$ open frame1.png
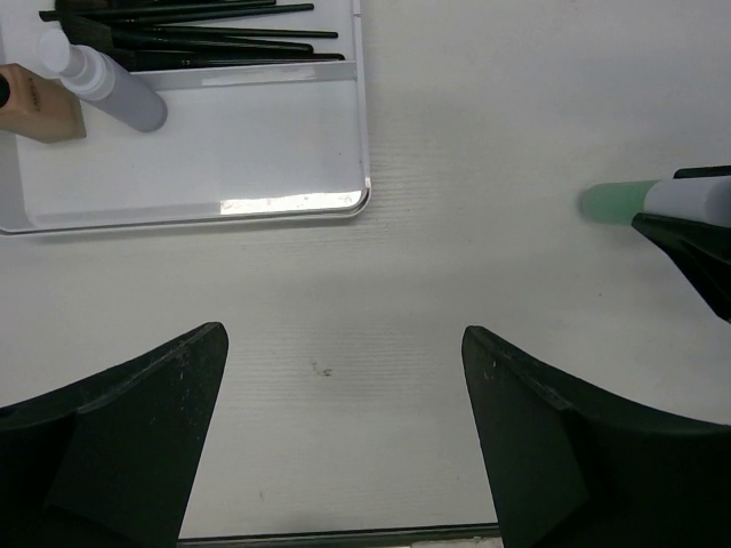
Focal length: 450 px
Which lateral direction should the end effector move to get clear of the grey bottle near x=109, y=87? right
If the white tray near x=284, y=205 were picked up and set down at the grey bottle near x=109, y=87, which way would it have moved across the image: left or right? left
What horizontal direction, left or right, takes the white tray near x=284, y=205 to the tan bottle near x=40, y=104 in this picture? left
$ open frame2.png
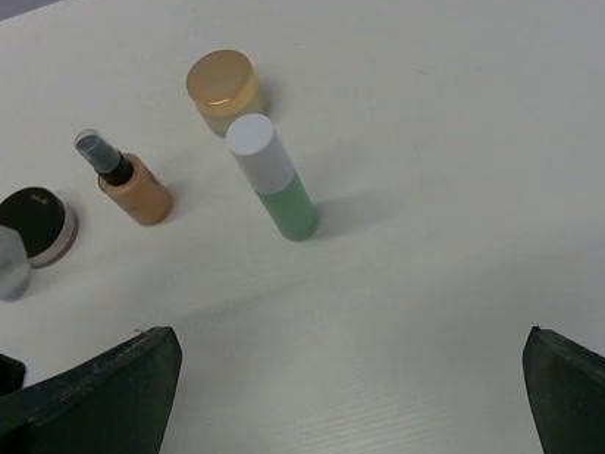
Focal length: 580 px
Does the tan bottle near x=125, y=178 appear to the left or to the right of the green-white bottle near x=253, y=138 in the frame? left
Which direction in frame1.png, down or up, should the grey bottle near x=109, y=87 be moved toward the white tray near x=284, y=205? down
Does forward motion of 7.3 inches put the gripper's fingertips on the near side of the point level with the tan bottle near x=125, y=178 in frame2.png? yes
